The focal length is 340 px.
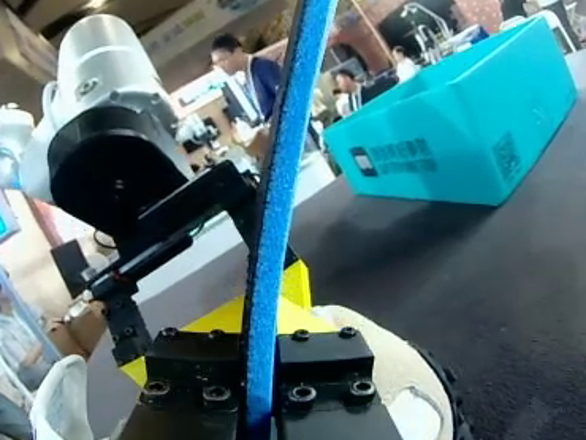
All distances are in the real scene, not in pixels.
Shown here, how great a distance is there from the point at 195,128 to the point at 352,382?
2.793m

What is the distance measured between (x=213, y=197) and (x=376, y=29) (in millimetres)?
6555

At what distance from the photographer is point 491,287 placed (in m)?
0.228

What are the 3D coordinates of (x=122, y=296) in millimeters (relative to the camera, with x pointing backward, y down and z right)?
(-195, 54, -109)

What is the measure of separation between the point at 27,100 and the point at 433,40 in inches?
296.01

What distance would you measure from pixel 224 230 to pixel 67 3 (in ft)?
20.261

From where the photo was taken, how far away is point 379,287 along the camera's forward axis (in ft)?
1.084

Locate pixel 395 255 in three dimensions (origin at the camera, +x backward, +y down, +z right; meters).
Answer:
(-0.366, 0.042, 0.116)

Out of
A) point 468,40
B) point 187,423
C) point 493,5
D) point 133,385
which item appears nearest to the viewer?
point 187,423

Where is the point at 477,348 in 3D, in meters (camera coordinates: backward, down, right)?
(-0.188, 0.090, 0.124)

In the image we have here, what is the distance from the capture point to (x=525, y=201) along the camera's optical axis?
28.3 centimetres

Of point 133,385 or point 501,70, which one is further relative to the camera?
point 133,385

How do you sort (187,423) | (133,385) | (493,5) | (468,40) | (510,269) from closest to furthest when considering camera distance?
(187,423) → (510,269) → (133,385) → (468,40) → (493,5)

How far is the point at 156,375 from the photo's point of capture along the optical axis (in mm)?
74

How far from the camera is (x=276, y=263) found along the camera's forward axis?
0.214 ft

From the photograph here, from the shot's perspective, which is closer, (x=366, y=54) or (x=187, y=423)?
(x=187, y=423)

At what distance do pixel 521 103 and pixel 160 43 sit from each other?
7.082 meters

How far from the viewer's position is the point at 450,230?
338mm

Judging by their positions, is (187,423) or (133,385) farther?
(133,385)

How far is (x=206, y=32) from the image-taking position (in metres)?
5.759

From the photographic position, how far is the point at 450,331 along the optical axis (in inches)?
8.60

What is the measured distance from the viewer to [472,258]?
0.274 metres

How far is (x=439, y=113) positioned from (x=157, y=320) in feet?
1.946
